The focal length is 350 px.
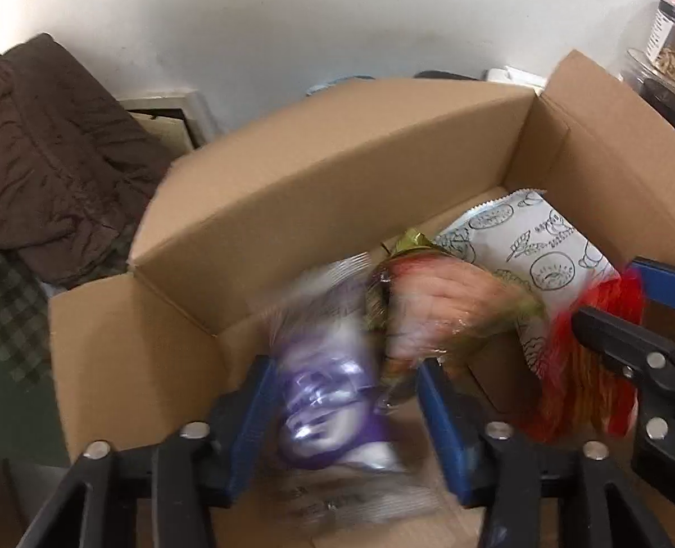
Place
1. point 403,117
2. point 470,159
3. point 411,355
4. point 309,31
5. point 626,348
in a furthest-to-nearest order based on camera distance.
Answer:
point 309,31 > point 470,159 > point 403,117 > point 411,355 > point 626,348

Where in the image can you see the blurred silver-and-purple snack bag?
(328,411)

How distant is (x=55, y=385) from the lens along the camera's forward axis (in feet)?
0.237

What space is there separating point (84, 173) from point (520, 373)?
0.643 metres

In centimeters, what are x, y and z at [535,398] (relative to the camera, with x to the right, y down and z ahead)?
(10.4, 6.5, 15.1)

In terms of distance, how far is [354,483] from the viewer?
0.112 meters

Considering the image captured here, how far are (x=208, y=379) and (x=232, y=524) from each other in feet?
0.238

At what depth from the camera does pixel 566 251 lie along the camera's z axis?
15.2 centimetres

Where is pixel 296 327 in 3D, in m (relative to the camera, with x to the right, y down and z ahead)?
(-0.020, 0.026, 0.165)

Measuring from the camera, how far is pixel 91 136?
1.529ft

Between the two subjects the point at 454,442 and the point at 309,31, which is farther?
the point at 309,31

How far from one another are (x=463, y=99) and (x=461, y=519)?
0.726ft

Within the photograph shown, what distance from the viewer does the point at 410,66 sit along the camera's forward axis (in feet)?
1.261

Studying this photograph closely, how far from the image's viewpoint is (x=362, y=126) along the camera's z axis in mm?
159

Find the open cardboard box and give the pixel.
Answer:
(345,158)

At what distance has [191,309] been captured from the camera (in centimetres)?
16.4

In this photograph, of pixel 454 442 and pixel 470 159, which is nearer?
pixel 454 442

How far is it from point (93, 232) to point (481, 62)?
2.074 ft

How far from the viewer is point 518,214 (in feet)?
0.561
